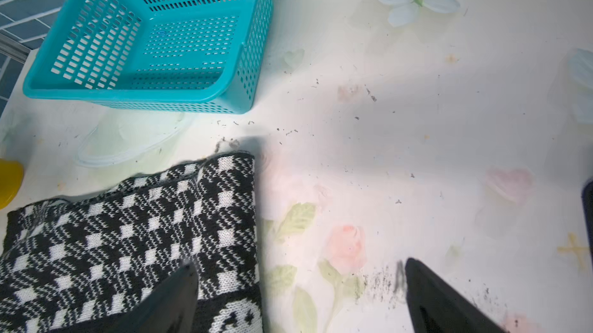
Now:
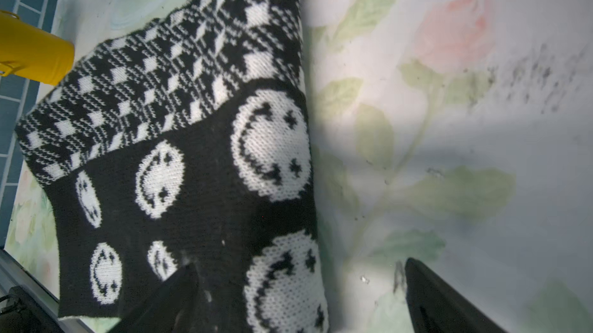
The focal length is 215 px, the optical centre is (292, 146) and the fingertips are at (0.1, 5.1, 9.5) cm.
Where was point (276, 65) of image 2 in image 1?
[239, 278]
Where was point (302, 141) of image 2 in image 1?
[257, 328]
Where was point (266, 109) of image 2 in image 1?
[233, 318]
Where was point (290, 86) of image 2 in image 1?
[249, 289]
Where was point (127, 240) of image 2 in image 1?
out of view
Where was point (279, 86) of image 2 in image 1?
[241, 295]
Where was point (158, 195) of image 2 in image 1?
out of view
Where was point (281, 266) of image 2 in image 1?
out of view
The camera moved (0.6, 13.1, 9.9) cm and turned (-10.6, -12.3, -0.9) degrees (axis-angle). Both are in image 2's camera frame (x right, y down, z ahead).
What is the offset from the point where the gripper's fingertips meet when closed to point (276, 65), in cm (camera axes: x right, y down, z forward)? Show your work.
Match in image 1: (239, 278)
Lens distortion: small, but non-square pixels can throw off triangulation
Depth by eye ≈ 14.2 cm
Right of the camera ≈ -1.0 cm
Down from the camera ≈ -5.0 cm
Offset = (right, down, depth) − fingertips = (-1.0, -5.0, 14.2) − (0.1, 5.1, 9.5) = (-1.1, -10.1, 4.7) cm
Between the fingers? no
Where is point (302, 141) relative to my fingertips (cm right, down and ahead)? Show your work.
Match in image 1: (257, 328)
Lens distortion: small, but non-square pixels can throw off triangulation
Depth by eye ≈ 14.3 cm
Right of the camera = (x − centre x) × depth ÷ focal length = (302 − 292) × 14.3 ÷ 215 = 0.7 cm
Down from the camera = (y − centre y) × depth ÷ focal length = (141 − 146) × 14.3 ÷ 215 = -0.3 cm
Offset = (right, down, depth) − fingertips = (0.7, -0.3, 14.3) − (0.1, 5.1, 9.5) = (0.6, -5.4, 4.8) cm
Between the fingers? no
